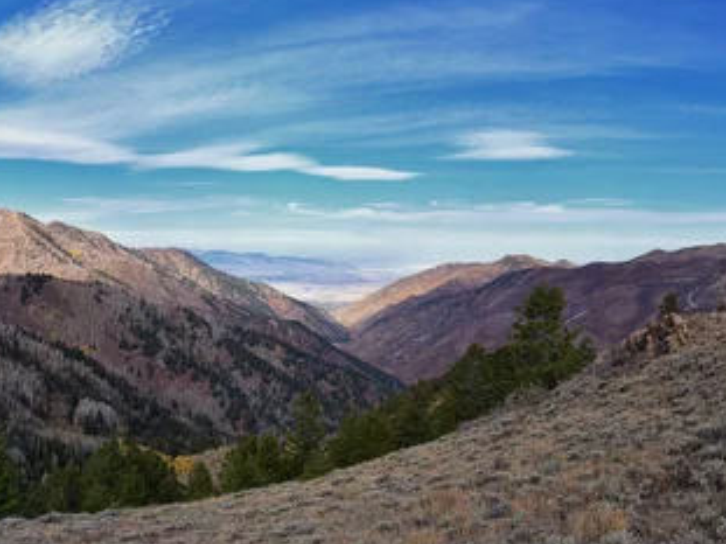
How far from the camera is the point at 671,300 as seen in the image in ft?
227

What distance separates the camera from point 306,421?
62900 mm

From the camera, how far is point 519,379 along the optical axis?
60.9 metres

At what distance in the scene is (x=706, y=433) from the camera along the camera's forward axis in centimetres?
2042

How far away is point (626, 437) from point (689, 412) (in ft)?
10.8

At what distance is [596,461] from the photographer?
866 inches

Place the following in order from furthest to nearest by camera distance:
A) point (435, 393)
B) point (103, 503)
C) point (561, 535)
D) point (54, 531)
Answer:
point (435, 393)
point (103, 503)
point (54, 531)
point (561, 535)

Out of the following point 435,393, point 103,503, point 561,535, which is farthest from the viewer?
point 435,393

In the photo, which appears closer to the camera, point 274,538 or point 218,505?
point 274,538

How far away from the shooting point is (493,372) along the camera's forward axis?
64225 mm

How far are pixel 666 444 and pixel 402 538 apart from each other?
26.9 ft

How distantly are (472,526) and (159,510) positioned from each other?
25.2 metres

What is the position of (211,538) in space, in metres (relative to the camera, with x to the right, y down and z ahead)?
(-5.69, 9.86, 23.66)

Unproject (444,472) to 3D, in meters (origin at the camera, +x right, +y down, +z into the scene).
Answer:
(3.22, 8.60, 29.27)

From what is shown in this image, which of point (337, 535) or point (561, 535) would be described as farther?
point (337, 535)

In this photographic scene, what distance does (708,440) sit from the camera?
19854mm

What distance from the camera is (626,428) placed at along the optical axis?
26.4 meters

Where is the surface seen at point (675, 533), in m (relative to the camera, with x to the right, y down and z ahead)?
(5.08, 4.38, 12.26)

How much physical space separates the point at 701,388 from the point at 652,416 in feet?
11.6

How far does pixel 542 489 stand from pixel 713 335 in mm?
28655

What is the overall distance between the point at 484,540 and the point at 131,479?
157 ft

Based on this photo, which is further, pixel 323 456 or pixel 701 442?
pixel 323 456

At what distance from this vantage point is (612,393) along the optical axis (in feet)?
126
